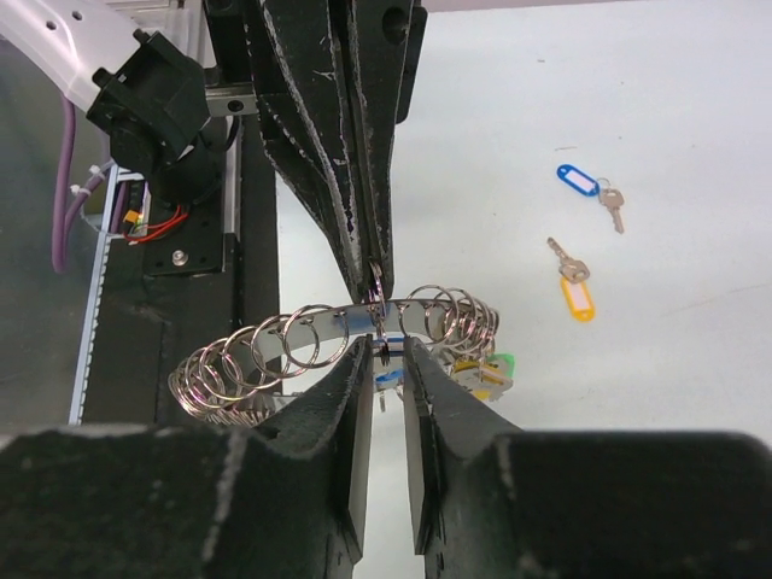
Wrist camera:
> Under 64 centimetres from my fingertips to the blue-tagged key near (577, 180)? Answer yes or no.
Yes.
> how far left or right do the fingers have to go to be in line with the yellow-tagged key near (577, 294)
17.3 centimetres to the right.
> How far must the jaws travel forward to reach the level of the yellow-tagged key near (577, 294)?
Roughly 19.1 centimetres.
